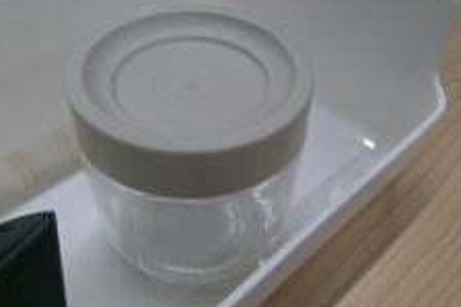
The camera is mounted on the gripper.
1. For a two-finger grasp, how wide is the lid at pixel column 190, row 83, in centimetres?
6.9
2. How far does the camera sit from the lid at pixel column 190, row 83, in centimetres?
14.5
